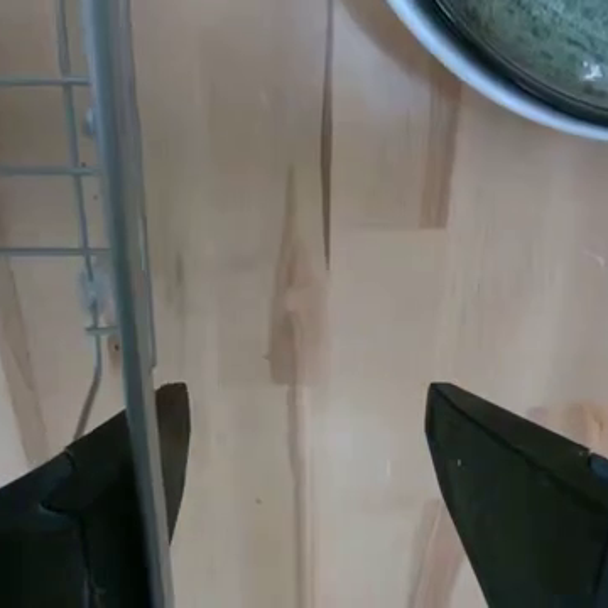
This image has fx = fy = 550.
1. Compute the lateral displacement of the white bowl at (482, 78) from the center of the fingertips. (Unit: cm) A rough figure will do.
5 right
2. How far forward of the tool tip is the white bowl, along the tool axis (cm)? A rough figure will do.
7
3. How far above or below the gripper's pointing line is the white bowl in the wrist camera image (cm)? A rough figure will do.
6 up
